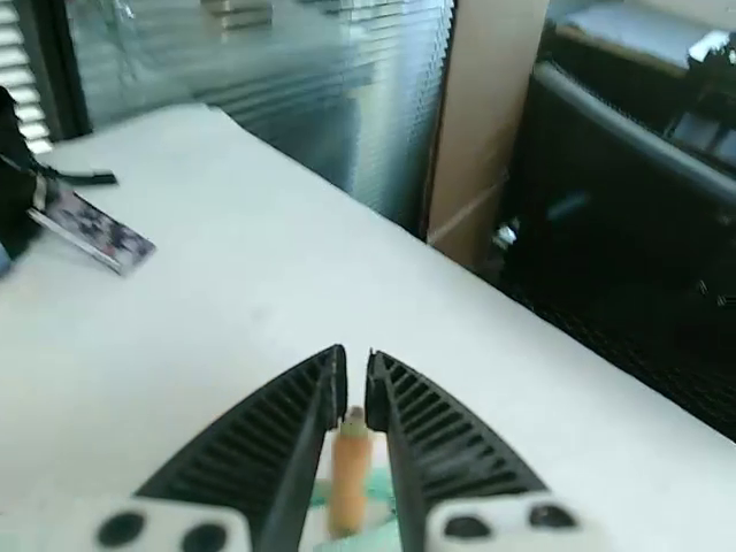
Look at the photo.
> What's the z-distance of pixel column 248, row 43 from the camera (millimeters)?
~782 mm
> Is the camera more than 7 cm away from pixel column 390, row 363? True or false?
true
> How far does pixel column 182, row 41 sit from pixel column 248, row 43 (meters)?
~0.108 m
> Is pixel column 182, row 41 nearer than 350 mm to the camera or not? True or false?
false
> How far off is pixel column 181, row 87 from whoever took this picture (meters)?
~0.742 m
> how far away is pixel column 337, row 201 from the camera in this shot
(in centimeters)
~62.0 cm
